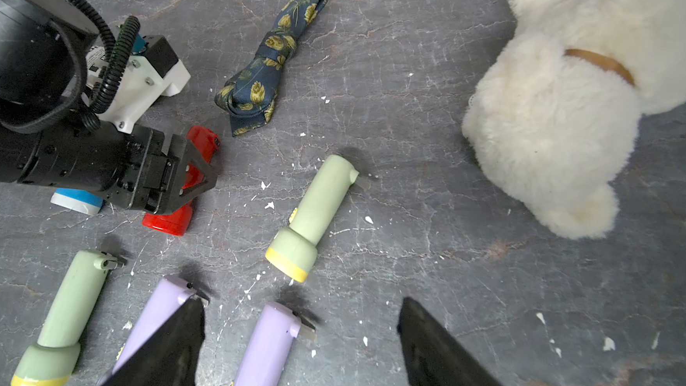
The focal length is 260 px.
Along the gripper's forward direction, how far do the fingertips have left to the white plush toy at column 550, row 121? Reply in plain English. The approach depth from the fingertips to the white plush toy at column 550, row 121 is about 11.4 cm.
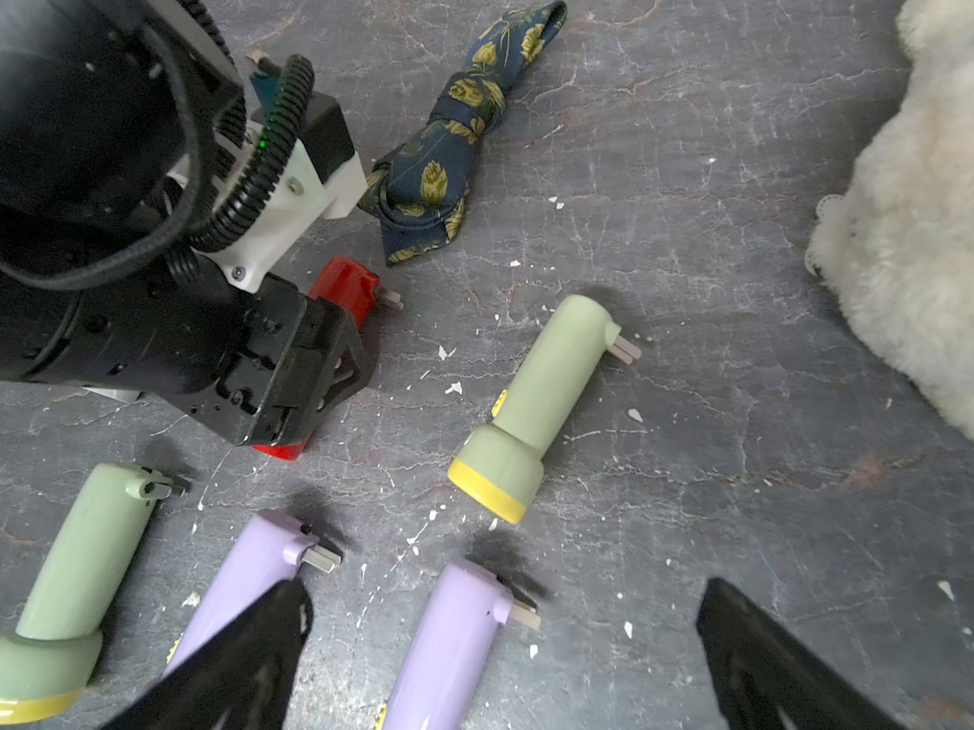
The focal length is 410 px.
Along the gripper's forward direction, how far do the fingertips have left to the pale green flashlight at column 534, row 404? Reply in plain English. The approach depth from the fingertips to the pale green flashlight at column 534, row 404 is about 12.0 cm.
